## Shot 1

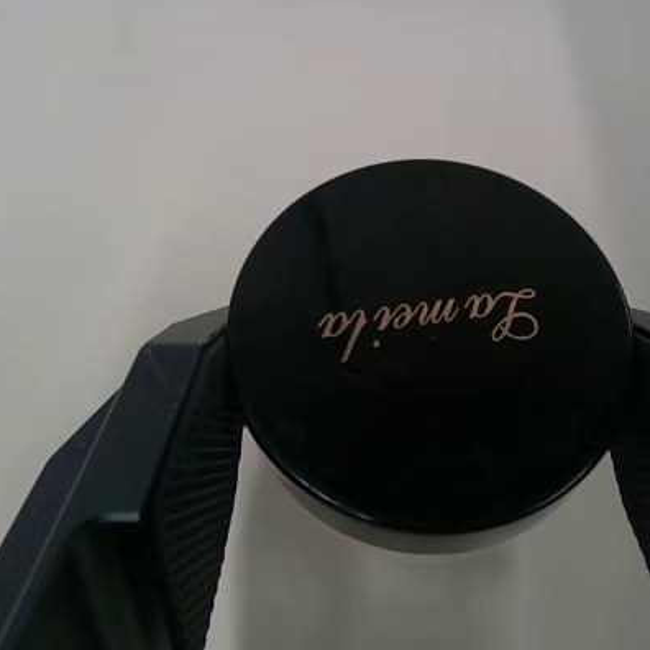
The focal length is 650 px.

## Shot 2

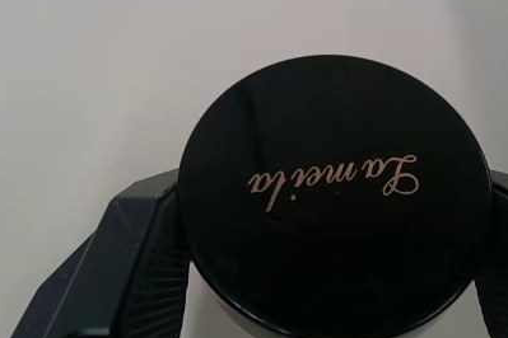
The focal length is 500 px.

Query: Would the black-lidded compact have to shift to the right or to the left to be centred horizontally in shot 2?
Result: left
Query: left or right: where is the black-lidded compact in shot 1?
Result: right
